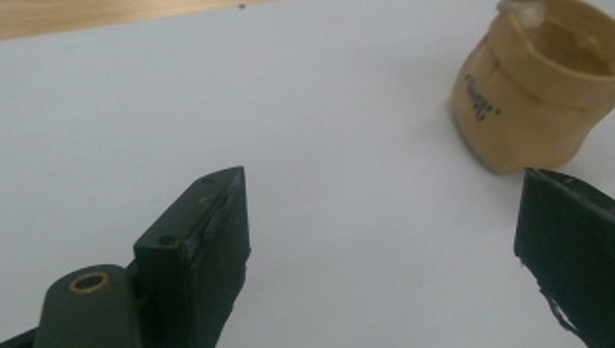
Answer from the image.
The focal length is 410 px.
what depth is pixel 42,124 at
Say it as you would aloud. -> Twenty-four centimetres
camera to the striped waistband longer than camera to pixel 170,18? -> Striped waistband not visible
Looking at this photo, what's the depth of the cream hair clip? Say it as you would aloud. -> No cream hair clip in this image
What's the range from the camera to pixel 351,312? Say it as you would aloud. -> Eighteen centimetres
Measure the straight-line distance from the tan cup at 547,90 to pixel 294,101. Say it as you would aloud. -> Fifteen centimetres
